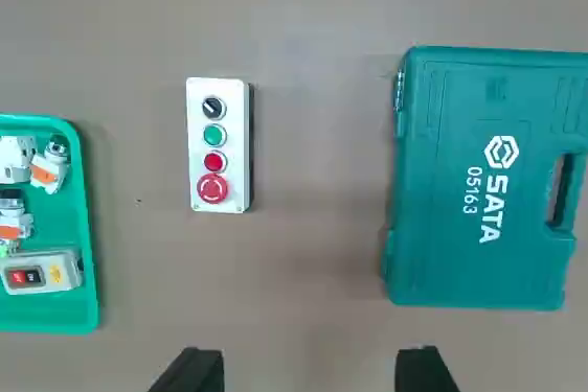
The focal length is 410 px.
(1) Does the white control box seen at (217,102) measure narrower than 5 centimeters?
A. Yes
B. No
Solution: B.
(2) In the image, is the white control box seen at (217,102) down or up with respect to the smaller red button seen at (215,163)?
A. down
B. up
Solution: B.
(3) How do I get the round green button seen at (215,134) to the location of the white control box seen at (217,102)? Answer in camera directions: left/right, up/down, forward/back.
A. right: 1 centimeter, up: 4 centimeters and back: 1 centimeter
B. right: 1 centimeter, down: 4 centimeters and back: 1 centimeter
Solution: A.
